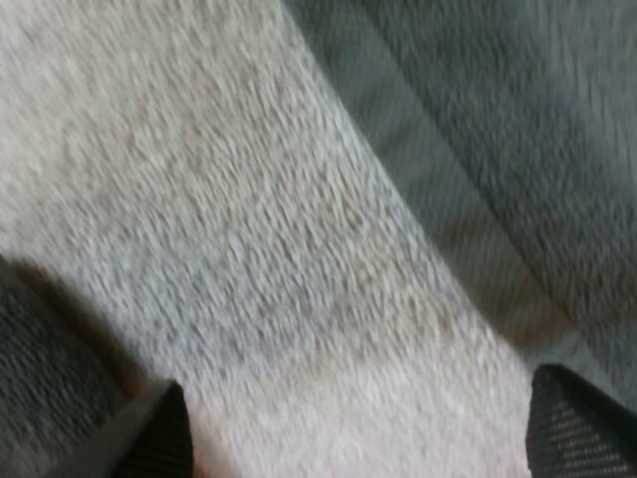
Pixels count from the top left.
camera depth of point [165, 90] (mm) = 144
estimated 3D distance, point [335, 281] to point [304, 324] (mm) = 15
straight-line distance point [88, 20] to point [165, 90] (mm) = 23
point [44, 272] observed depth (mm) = 166
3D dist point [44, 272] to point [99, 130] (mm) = 44
